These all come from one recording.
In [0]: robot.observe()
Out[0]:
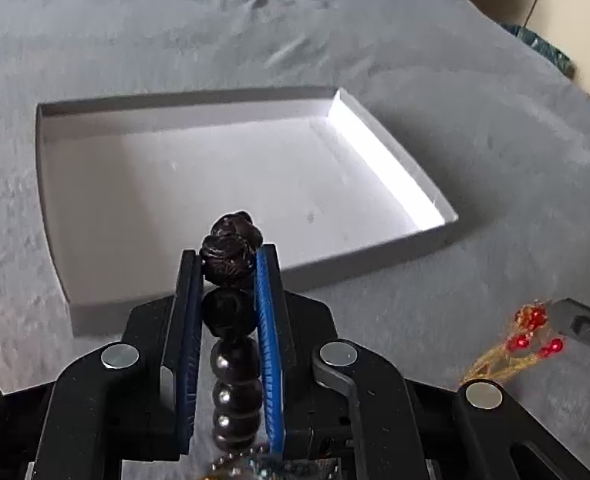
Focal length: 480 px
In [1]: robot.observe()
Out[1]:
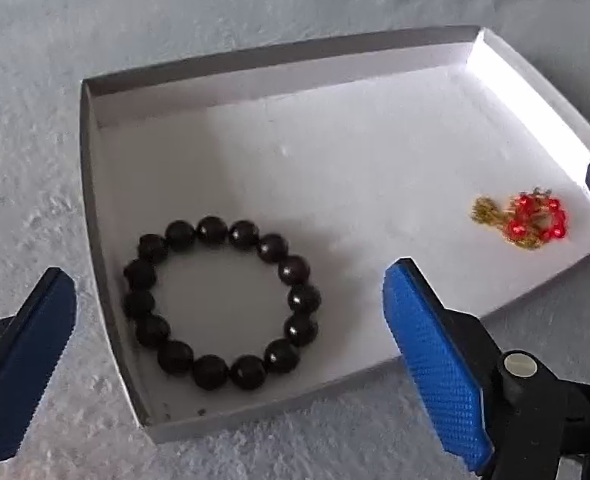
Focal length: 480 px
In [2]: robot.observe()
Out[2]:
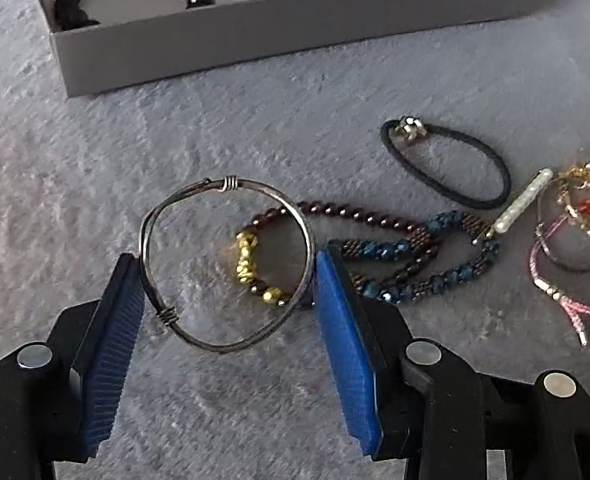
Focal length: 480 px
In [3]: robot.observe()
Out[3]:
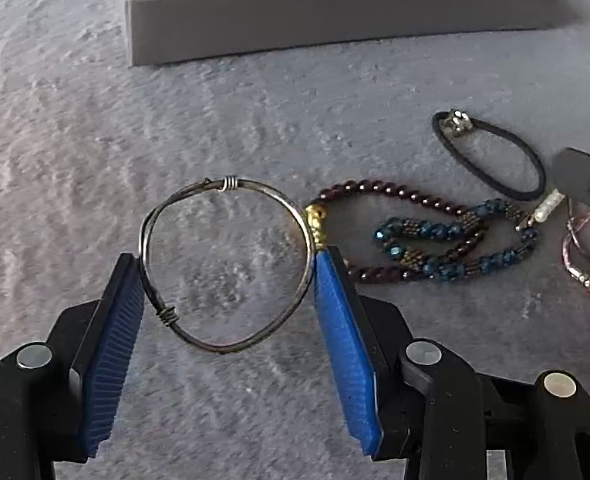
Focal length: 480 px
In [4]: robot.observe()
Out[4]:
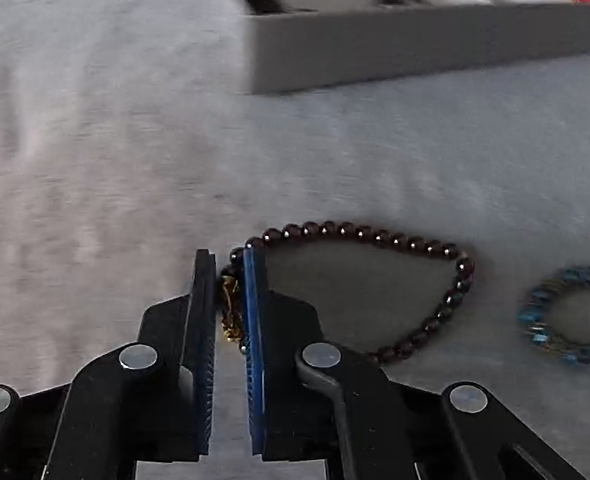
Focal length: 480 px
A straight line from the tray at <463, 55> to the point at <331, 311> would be 0.111 metres long.
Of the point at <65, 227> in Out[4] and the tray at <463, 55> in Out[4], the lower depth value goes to the point at <65, 227> in Out[4].
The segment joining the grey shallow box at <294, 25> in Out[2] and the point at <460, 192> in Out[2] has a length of 0.104 metres.
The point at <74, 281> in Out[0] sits 0.268 metres from the camera.
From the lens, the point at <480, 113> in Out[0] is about 0.606 metres away.
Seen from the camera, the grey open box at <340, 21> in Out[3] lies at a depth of 0.206 metres.
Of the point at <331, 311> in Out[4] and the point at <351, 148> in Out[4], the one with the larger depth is the point at <351, 148> in Out[4].
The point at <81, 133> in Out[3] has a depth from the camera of 0.165 metres.
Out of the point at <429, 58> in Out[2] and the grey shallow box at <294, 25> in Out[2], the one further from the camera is the point at <429, 58> in Out[2].
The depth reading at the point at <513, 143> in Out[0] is 0.568 metres.
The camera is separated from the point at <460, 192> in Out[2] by 0.193 metres.
